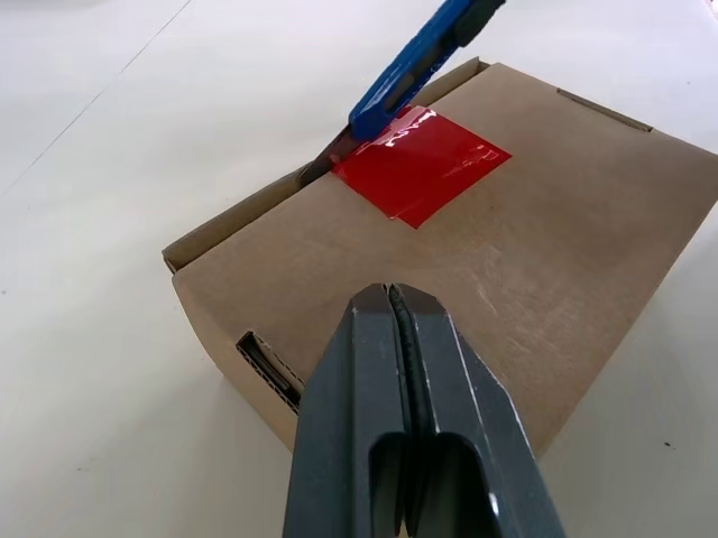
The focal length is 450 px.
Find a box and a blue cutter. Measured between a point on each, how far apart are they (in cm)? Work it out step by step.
Box: at (546, 258), depth ≈ 11.8 cm
Blue cutter: at (454, 25), depth ≈ 13.1 cm
Difference in the image plane ≈ 7.3 cm
Depth difference = 13.1 - 11.8 = 1.3 cm
Total distance = sqrt(difference in the image plane^2 + depth difference^2) = sqrt(7.3^2 + 1.3^2) = 7.4 cm
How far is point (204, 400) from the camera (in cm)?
14.8
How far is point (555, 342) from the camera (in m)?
0.103
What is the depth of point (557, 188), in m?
0.134
